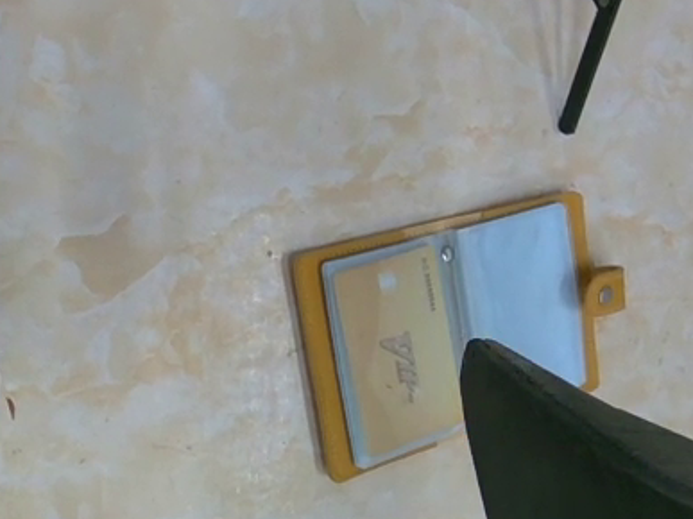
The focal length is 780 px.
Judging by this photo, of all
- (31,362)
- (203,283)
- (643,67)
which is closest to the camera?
(31,362)

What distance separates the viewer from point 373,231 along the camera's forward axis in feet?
1.172

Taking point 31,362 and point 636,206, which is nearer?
point 31,362

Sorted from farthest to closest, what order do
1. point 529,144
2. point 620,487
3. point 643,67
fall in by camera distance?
1. point 643,67
2. point 529,144
3. point 620,487

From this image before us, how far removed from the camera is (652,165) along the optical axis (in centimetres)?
43.7

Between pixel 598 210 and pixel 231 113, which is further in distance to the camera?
pixel 598 210

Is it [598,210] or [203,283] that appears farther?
[598,210]

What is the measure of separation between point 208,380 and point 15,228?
10.1 cm

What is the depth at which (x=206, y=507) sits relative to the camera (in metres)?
0.325

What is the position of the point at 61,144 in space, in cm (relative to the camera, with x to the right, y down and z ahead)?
(-11.0, -4.5, 28.7)

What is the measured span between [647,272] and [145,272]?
27.5 centimetres

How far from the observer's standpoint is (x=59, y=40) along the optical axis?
11.20 inches

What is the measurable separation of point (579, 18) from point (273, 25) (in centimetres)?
16.9

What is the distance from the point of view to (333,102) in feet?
1.127

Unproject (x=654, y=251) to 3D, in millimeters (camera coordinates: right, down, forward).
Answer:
(162, -4, 442)

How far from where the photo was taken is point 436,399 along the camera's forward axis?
36.6 centimetres

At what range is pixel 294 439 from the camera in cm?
34.3

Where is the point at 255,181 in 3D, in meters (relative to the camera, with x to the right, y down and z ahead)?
(-0.040, -0.033, 0.327)

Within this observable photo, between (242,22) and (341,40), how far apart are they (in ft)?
0.153

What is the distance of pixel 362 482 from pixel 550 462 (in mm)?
261

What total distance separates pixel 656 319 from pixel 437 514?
0.539 feet

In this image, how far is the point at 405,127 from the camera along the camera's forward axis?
1.186ft

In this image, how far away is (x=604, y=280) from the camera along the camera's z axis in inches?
15.48
